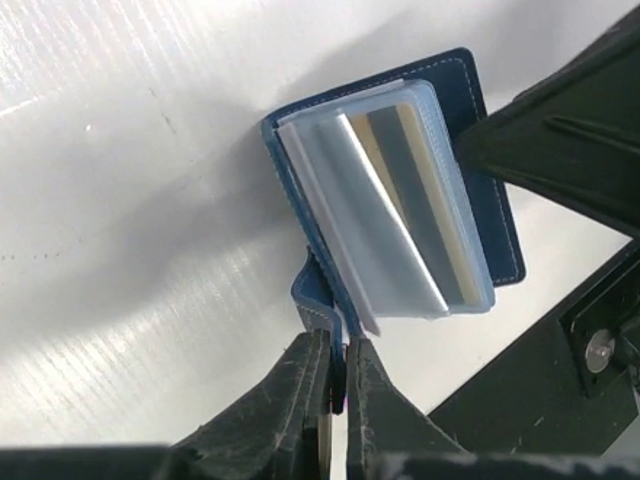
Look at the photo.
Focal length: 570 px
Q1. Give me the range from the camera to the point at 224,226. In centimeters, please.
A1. Looks like 23.7 centimeters.

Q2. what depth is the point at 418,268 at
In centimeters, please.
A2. Its depth is about 16.8 centimeters.

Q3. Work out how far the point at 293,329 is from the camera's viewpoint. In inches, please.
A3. Approximately 10.2 inches.

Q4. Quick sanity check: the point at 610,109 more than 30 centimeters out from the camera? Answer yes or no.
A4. No.

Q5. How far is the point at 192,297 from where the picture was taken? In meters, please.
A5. About 0.236 meters from the camera.

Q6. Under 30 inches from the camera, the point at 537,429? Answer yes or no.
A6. Yes.

